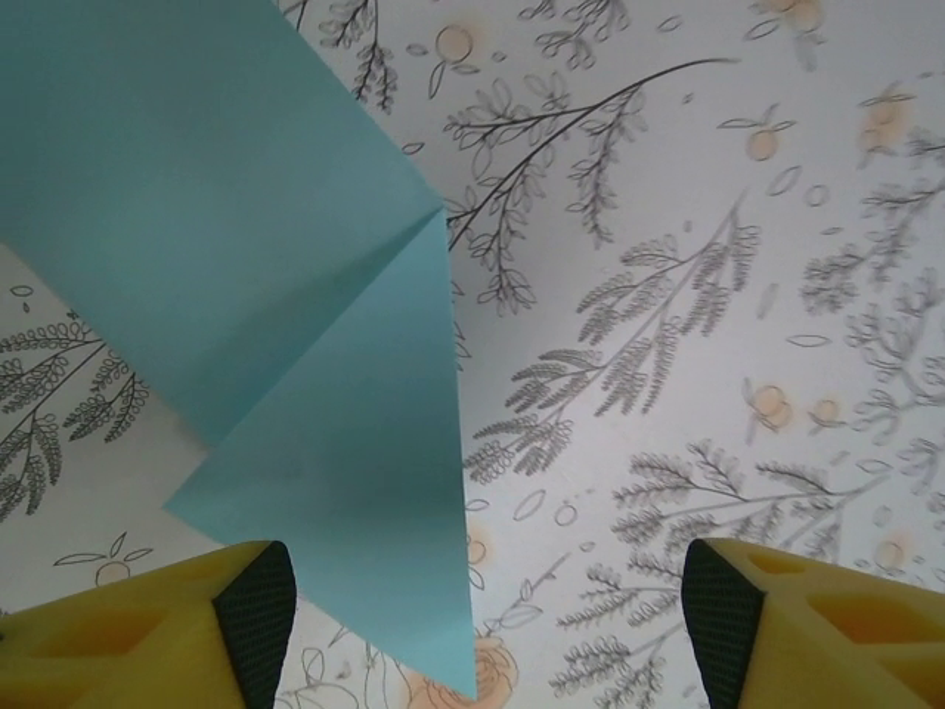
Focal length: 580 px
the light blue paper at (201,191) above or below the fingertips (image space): above
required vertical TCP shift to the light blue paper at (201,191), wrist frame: 47 millimeters up
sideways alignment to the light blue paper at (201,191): 69 millimeters to the left
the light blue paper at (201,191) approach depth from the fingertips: 72 millimeters
